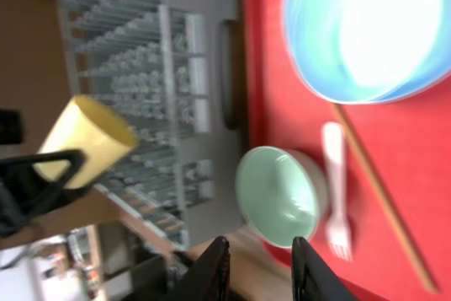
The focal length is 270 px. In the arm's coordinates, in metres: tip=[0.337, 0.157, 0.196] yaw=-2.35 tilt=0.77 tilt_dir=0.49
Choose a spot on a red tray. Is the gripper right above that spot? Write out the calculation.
Red tray: at (446, 139)
Where the gripper would land: (418, 152)
Error right in the image ≈ 0.020 m
Error up in the image ≈ 0.014 m
Image right, in the arm's axes = (cos(yaw), sin(yaw)) = (cos(-2.35), sin(-2.35)) = (-0.703, -0.711)
Image up, in the arm's axes = (-sin(yaw), cos(yaw)) = (0.711, -0.703)
Move = error right × image right + error up × image up = 0.020 × (-0.703, -0.711) + 0.014 × (0.711, -0.703) = (-0.004, -0.024) m
Goal = tip + move = (0.337, 0.157) + (-0.004, -0.024) = (0.333, 0.133) m
Distance to move = √((-0.004)² + (-0.024)²) = 0.024 m
Lined up (within 0.02 m)? 0.024 ≥ 0.02, so no
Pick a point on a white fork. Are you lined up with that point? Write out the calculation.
White fork: at (338, 228)
Where the gripper would land: (418, 152)
Error right in the image ≈ -0.067 m
Error up in the image ≈ -0.099 m
Image right, in the arm's axes = (cos(yaw), sin(yaw)) = (cos(-2.35), sin(-2.35)) = (-0.703, -0.711)
Image up, in the arm's axes = (-sin(yaw), cos(yaw)) = (0.711, -0.703)
Move = error right × image right + error up × image up = -0.067 × (-0.703, -0.711) + (-0.099) × (0.711, -0.703) = (-0.023, 0.117) m
Goal = tip + move = (0.337, 0.157) + (-0.023, 0.117) = (0.314, 0.274) m
Distance to move = √((-0.023)² + 0.117²) = 0.119 m
Lined up (within 0.02 m)? 0.119 ≥ 0.02, so no
